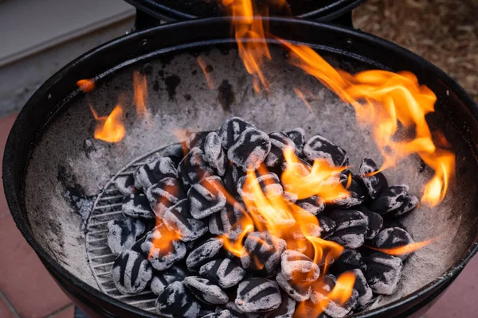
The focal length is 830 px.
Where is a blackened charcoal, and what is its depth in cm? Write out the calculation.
Position in the image: (161, 248)
Opposite edges: (140, 239), (183, 257)
Size in the image = √((183 - 140)² + (257 - 239)²) = 47 px
Actual size ≈ 5.7 cm
Depth = focal length · actual size / size in the image = 830 · 5.7 / 47 = 100.7 cm
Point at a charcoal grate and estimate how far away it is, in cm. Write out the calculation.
Position in the image: (99, 238)
Opposite edges: (112, 177), (112, 296)
Size in the image = 296 - 177 = 119 px
Actual size ≈ 15.4 cm
Depth = focal length · actual size / size in the image = 830 · 15.4 / 119 = 107.4 cm
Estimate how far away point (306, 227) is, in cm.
99.8
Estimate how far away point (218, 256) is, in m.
1.014
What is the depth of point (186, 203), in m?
1.028
